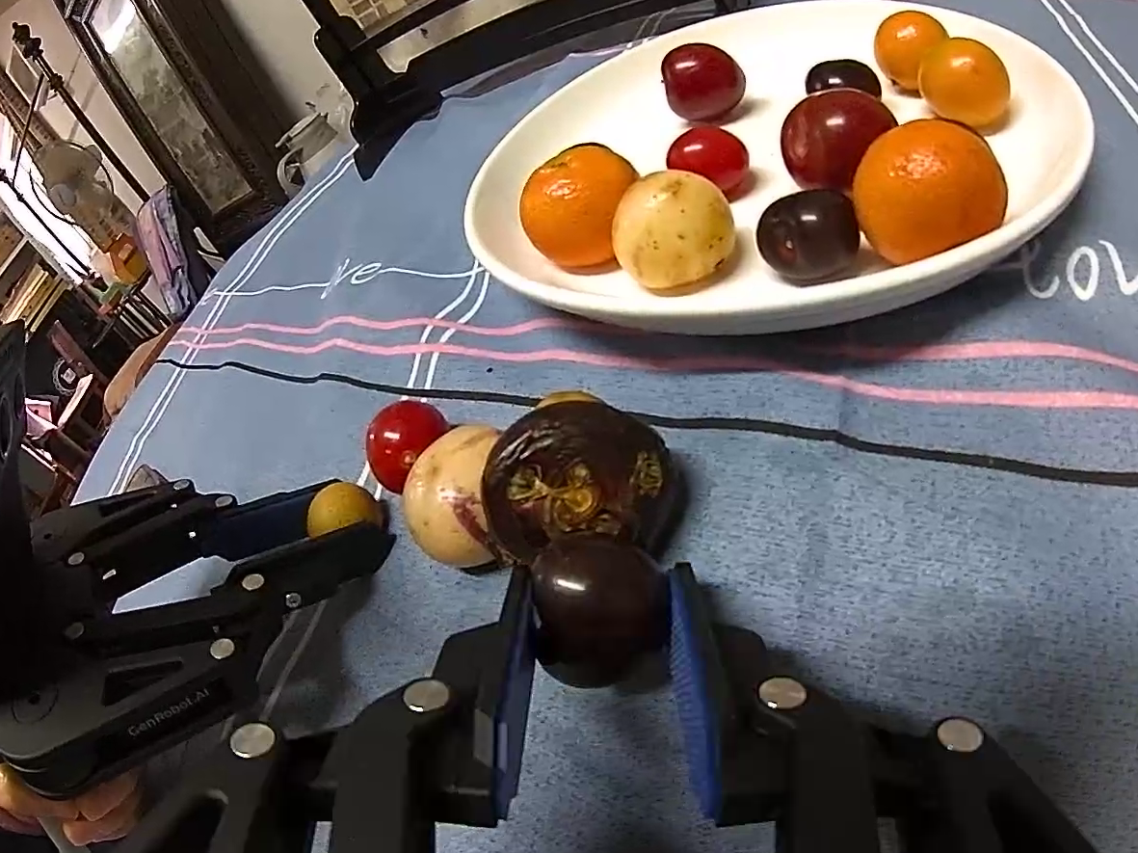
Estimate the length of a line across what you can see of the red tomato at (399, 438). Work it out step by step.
Physical span: about 2.8 cm
Edges: (373, 473), (426, 403)
Span in the image = sqrt((426 - 373)^2 + (473 - 403)^2) = 88 px
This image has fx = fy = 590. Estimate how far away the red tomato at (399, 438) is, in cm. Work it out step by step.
Depth = focal length * physical span / span in the image = 590 * 2.8 / 88 = 18.8 cm
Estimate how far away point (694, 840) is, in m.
0.098
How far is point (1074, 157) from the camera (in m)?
0.119
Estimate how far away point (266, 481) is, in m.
0.241
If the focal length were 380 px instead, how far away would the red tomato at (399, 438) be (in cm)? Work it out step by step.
Depth = focal length * physical span / span in the image = 380 * 2.8 / 88 = 12.1 cm
